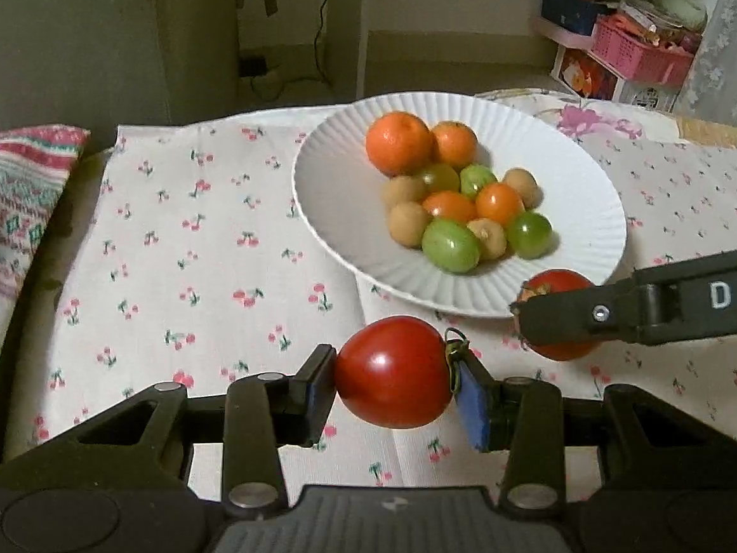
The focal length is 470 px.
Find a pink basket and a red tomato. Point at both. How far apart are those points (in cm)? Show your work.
Pink basket: pixel (644, 50), depth ≈ 98.8 cm
Red tomato: pixel (393, 371), depth ≈ 13.5 cm
Gap in the image plane ≈ 82.0 cm
Depth gap = 98.8 − 13.5 = 85.3 cm
Straight-line distance = √(gap in the image plane² + depth gap²) = √(82.0² + 85.3²) = 118.3 cm
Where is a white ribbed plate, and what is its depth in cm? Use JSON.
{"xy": [339, 196], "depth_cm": 28.5}
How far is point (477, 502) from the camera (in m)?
0.06
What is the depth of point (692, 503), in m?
0.05
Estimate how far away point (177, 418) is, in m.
0.08
